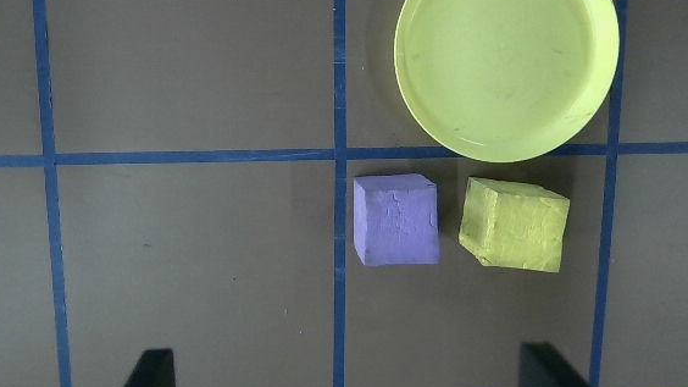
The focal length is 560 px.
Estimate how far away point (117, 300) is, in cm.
49.3
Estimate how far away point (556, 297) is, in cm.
51.0
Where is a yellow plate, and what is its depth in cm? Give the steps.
Location: (508, 45)
Opposite edges: (394, 46), (619, 46)
Apparent size = 619 - 394 = 225 px
True size ≈ 18.4 cm
Depth = focal length × true size / apparent size = 560 × 18.4 / 225 = 45.8 cm
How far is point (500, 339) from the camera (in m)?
0.514
